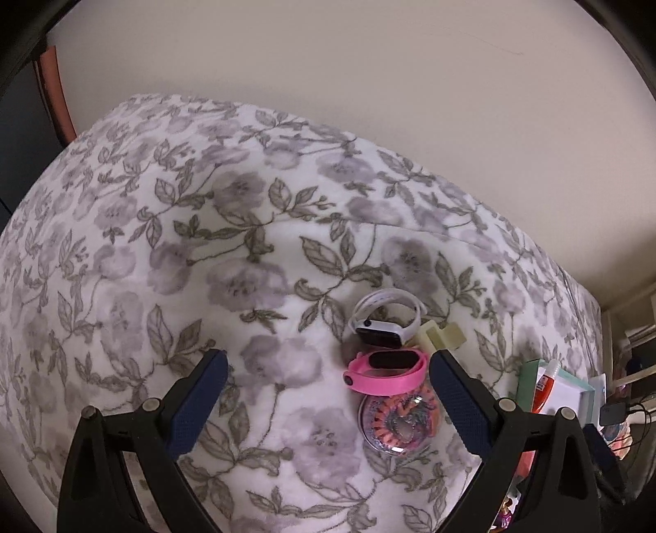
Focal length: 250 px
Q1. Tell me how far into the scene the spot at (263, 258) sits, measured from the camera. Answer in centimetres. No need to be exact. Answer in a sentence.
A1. It's about 23cm away.

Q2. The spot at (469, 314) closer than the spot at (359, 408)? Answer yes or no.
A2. no

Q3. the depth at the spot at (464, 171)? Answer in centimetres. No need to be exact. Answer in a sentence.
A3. The camera is 32cm from the spot at (464, 171).

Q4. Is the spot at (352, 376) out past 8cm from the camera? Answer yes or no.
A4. yes

